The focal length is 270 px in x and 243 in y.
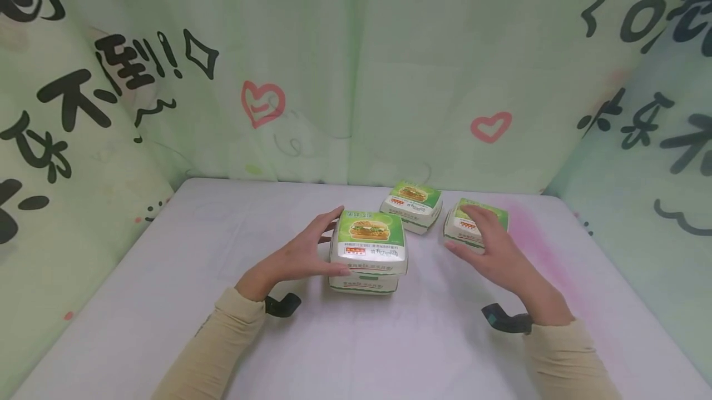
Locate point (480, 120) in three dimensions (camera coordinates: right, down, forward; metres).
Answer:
(0.287, -0.189, 0.582)

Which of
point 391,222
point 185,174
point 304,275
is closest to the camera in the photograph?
point 304,275

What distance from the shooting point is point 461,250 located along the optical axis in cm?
40.8

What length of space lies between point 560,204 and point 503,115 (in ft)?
1.074

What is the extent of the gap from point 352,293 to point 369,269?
115 millimetres

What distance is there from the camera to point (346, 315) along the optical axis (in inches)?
18.46

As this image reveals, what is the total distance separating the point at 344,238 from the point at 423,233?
0.251 meters

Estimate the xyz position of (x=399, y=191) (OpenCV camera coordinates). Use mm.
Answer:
(118, -20, 610)

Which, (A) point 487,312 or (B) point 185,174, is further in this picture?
(B) point 185,174

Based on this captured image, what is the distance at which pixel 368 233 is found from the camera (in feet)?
1.402

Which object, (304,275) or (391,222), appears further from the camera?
(391,222)

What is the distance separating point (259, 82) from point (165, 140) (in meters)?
0.298

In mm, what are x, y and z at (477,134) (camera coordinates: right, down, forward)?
(294, -161, 607)

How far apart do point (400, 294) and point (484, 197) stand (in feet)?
1.319

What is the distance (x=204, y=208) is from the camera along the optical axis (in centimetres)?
64.5

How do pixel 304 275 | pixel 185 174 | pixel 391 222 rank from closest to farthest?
pixel 304 275 < pixel 391 222 < pixel 185 174

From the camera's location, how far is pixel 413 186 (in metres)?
0.624

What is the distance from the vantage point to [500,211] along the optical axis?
1.834ft

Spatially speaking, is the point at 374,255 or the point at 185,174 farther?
the point at 185,174

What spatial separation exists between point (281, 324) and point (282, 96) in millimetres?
495

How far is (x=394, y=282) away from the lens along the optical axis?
0.457m

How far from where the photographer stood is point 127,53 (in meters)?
0.518

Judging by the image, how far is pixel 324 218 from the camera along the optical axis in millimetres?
447
